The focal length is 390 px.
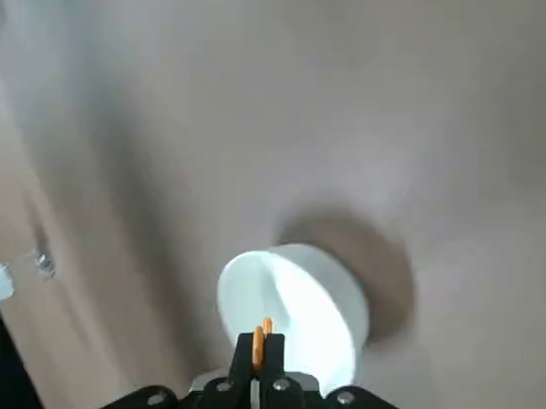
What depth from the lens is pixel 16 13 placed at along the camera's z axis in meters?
0.451

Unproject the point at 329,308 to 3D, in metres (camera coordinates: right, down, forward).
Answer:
(0.037, 0.068, 0.251)

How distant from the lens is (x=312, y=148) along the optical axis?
0.253m

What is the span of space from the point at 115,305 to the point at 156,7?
38.4 centimetres

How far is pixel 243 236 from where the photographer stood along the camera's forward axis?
0.320 metres

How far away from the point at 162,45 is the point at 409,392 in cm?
31.9

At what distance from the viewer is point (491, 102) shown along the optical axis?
0.181 metres

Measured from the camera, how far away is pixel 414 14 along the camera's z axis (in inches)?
7.53

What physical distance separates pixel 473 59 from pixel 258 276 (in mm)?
194

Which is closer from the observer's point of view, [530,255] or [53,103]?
[530,255]

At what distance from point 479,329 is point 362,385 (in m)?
0.109

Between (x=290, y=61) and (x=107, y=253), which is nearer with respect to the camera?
(x=290, y=61)

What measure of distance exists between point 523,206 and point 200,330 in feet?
1.070

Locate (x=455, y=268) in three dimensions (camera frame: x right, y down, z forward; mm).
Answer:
(104, 36, 216)

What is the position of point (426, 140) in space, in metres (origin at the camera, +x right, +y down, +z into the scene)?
(0.082, -0.034, 0.205)

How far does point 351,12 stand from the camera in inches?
8.30

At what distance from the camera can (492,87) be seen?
17.9cm

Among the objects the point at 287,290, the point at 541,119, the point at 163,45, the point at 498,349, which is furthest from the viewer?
the point at 163,45

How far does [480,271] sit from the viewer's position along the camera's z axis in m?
0.207

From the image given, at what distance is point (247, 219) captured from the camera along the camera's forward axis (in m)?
0.311

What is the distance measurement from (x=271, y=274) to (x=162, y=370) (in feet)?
0.998

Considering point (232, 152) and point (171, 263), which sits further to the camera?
point (171, 263)

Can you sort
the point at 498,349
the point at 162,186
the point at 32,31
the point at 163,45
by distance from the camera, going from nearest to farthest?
the point at 498,349 < the point at 163,45 < the point at 162,186 < the point at 32,31
